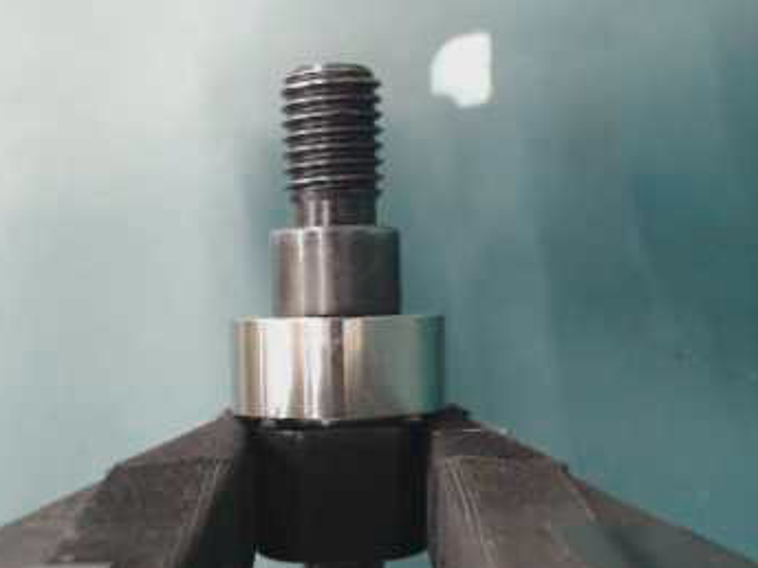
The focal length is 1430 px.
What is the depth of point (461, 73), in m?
0.28
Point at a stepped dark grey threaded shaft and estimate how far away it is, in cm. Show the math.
Location: (327, 97)
Edge pixels: (329, 64), (333, 222)
Size in pixels = √((333 - 329)² + (222 - 64)²) = 158 px
Physical size ≈ 1.7 cm
Depth = focal length × physical size / size in pixels = 1430 × 1.7 / 158 = 15.4 cm
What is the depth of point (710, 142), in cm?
26.3
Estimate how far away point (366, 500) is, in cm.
15.4
